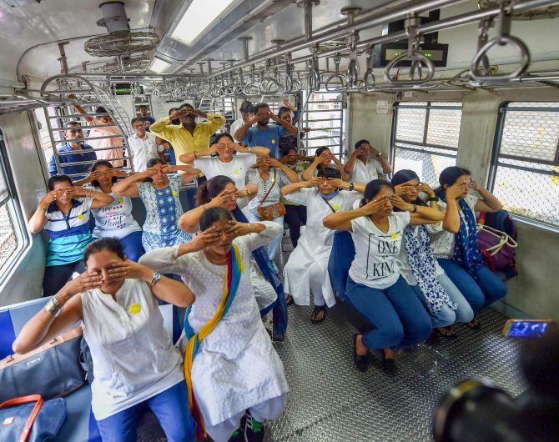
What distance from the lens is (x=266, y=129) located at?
575 centimetres

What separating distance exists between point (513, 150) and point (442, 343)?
2365 mm

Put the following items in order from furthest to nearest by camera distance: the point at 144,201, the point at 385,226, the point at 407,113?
1. the point at 407,113
2. the point at 144,201
3. the point at 385,226

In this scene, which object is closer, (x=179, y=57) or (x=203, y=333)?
(x=203, y=333)

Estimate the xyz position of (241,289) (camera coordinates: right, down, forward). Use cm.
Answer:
(-26, 47, 249)

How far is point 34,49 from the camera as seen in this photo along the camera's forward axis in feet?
14.8

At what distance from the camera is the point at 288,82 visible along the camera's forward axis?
359 centimetres

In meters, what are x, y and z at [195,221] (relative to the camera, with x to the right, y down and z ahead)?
(-0.72, 0.00, 3.10)

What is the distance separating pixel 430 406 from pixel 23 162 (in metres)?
4.93

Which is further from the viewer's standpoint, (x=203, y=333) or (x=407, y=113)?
(x=407, y=113)

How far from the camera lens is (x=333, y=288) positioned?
3.72 meters

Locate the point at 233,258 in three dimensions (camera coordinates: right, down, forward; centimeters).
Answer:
(-32, 26, 248)

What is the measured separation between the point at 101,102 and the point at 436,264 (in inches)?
161

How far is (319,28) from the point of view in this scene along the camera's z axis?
3375 mm

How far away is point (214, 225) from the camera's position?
237cm

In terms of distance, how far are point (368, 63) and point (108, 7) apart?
8.83 ft

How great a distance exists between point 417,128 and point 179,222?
170 inches

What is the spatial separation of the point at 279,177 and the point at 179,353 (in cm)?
271

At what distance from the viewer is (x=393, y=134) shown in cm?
634

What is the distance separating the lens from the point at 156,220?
12.7 ft

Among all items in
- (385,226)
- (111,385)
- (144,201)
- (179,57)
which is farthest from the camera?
(179,57)

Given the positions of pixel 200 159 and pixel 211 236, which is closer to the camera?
pixel 211 236

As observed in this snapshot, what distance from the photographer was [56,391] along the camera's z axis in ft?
7.75
